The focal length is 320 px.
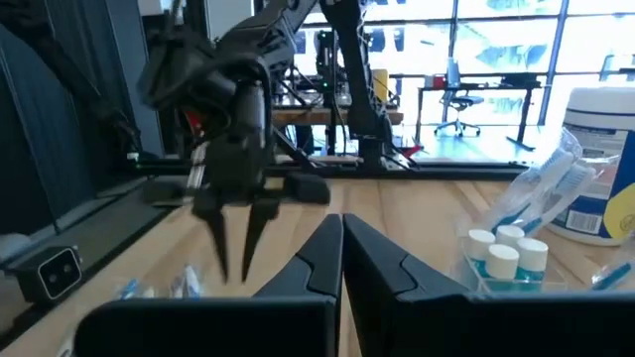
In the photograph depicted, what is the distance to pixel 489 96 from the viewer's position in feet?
11.966

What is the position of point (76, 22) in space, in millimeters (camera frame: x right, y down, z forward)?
(-1894, -1223, 2531)

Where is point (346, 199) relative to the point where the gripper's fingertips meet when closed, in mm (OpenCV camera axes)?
(48, 25, 502)

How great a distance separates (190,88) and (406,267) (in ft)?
0.855

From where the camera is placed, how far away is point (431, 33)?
358.4 centimetres

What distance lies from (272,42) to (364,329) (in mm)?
333

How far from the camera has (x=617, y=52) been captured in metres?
3.413

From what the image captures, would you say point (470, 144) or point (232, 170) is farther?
point (470, 144)

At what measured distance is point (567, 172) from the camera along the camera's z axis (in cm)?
25.6

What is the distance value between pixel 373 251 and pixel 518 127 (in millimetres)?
4323

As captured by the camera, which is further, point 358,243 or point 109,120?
point 109,120

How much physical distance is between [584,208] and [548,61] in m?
4.032

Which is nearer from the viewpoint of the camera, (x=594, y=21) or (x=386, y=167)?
(x=386, y=167)

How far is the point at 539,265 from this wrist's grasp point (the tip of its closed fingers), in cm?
23.4

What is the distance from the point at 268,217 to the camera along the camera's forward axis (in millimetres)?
320

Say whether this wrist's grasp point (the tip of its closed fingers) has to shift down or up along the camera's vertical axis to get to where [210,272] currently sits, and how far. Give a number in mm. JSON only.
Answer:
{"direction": "down", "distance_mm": 101}

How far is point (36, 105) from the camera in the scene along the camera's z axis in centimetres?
219.4

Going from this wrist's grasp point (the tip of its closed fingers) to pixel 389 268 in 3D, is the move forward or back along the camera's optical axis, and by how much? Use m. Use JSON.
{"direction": "back", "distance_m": 0.041}

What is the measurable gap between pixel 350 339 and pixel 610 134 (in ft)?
1.339

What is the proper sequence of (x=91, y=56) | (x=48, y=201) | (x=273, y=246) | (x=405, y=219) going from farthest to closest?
(x=91, y=56) → (x=48, y=201) → (x=405, y=219) → (x=273, y=246)

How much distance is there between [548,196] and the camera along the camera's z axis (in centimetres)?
27.6

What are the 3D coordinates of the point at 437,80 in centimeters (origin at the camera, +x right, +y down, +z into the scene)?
(138.0, -108.9, 365.9)

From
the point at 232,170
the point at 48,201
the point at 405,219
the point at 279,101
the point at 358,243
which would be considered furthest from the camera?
the point at 48,201

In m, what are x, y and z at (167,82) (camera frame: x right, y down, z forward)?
(-0.124, -0.078, 0.268)

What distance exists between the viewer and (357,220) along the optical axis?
0.099m

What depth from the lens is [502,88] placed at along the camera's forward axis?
3.608 meters

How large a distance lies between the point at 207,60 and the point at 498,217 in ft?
1.049
